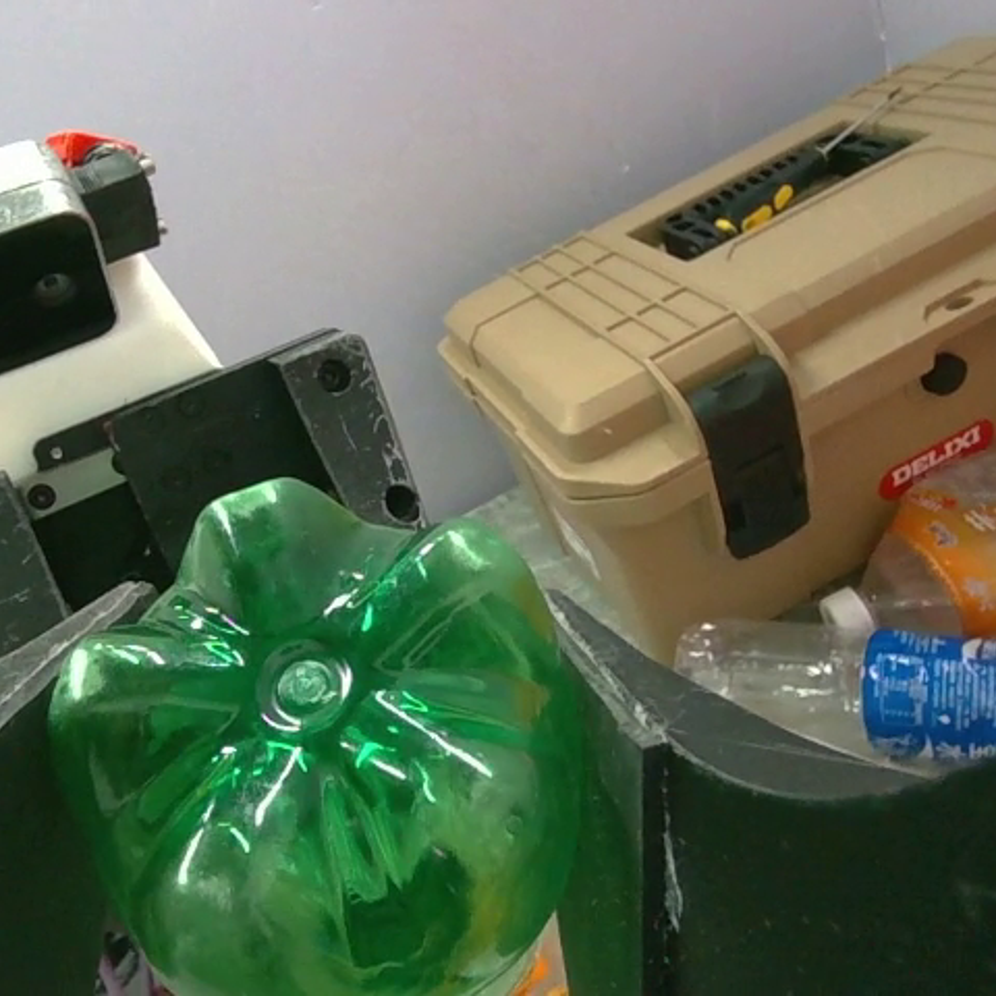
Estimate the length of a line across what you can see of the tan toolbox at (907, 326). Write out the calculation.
Real span ≈ 24.6 cm
Opposite edges: (798, 123), (973, 448)
Apparent span = √((973 − 798)² + (448 − 123)²) = 369 px
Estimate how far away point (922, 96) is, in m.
0.57
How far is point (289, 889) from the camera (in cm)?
8.8
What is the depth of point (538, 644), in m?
0.10
